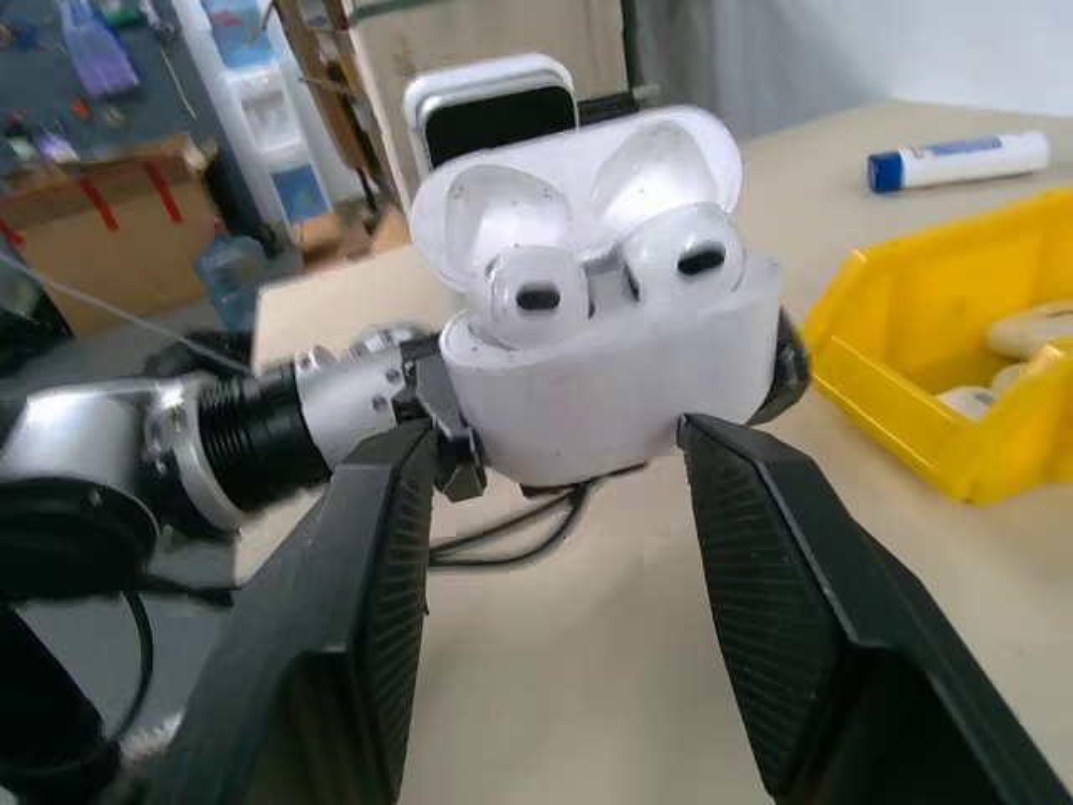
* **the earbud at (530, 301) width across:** 0.8 inches
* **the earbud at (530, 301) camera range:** 3.9 inches
